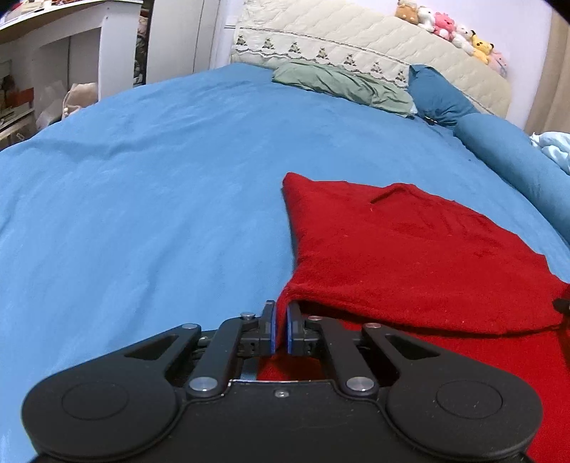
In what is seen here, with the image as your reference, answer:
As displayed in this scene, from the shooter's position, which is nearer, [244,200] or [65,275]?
[65,275]

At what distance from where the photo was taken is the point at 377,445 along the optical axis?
4.0cm

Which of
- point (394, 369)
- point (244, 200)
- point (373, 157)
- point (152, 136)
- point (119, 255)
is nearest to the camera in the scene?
point (394, 369)

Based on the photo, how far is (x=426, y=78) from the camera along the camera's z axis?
1039mm

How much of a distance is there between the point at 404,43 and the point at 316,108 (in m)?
1.039

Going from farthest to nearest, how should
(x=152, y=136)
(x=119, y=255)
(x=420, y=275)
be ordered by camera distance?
(x=152, y=136), (x=420, y=275), (x=119, y=255)

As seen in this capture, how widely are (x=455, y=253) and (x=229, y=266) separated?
0.706 feet

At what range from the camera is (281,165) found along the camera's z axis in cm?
30.7

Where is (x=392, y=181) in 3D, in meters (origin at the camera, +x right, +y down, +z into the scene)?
(0.158, -0.096, 0.348)

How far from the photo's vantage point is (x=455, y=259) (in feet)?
0.711

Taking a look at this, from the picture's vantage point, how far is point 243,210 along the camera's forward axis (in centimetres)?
22.4

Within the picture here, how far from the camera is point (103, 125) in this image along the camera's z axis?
303 millimetres

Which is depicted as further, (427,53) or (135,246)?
(427,53)

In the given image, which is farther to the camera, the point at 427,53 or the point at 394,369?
the point at 427,53

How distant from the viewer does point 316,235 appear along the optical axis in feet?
0.665

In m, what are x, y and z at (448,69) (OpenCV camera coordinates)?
(0.959, -1.032, 1.029)

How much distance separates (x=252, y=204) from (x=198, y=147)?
13.7cm

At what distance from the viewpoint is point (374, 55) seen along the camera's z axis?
1.111 m

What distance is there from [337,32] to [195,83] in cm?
101.7

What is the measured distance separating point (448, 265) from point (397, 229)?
61mm

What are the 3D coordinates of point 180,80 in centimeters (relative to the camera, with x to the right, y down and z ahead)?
(-30.8, -51.1, 64.3)

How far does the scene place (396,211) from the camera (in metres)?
0.271

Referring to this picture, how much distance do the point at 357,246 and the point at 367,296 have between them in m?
0.049
